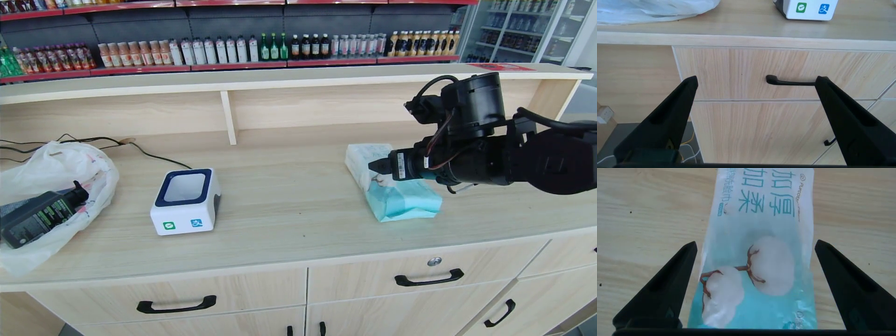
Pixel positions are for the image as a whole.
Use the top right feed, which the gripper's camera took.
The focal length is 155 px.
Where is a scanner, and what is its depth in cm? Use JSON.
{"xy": [807, 8], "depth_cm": 28.4}
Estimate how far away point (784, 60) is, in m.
0.27
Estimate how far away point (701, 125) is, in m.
0.39
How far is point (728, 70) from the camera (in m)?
0.27
